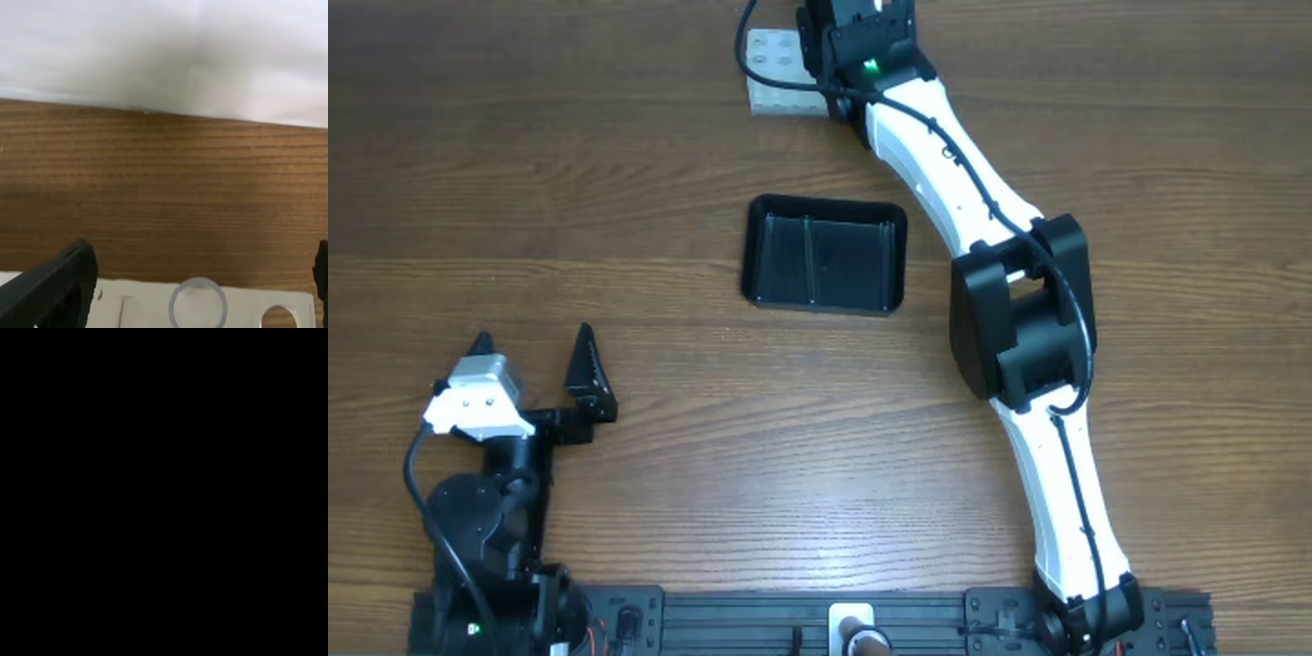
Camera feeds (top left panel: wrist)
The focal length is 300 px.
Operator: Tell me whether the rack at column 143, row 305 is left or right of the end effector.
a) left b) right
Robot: a
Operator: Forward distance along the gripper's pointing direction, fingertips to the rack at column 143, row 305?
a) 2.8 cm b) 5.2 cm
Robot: b
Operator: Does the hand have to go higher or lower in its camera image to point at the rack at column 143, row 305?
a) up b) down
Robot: b
